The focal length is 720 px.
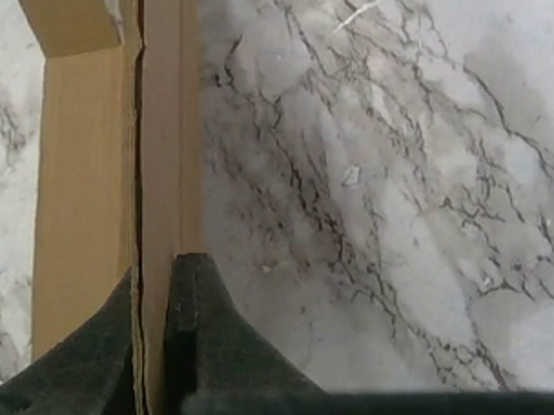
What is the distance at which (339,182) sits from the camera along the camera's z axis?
33.1 centimetres

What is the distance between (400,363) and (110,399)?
0.820ft

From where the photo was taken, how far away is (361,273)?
0.321 meters

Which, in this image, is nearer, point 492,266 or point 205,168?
point 492,266

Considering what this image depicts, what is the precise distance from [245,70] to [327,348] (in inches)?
5.47

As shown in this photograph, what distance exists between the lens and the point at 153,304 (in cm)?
10.6

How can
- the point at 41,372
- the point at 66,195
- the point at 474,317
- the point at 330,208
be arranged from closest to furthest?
1. the point at 41,372
2. the point at 474,317
3. the point at 330,208
4. the point at 66,195

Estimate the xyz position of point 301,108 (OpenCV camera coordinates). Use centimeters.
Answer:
(1.1, -4.7, 34.3)

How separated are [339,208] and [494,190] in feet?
0.217

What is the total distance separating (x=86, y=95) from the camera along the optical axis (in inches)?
14.54

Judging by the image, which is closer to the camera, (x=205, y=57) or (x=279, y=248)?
(x=279, y=248)

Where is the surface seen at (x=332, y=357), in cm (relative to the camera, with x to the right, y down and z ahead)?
(2.3, 6.5, 31.7)

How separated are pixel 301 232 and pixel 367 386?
0.072 meters

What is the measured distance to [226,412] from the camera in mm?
34

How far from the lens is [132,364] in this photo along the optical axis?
87 millimetres

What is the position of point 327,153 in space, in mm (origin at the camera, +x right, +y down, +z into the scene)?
(23, -25, 335)

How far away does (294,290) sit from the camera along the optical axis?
0.326 meters

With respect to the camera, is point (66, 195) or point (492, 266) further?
point (66, 195)

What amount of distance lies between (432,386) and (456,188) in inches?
3.33

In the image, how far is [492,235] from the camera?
313mm

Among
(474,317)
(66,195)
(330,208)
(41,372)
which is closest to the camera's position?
(41,372)

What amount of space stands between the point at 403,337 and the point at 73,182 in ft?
0.580

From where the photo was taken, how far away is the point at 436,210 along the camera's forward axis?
320 mm
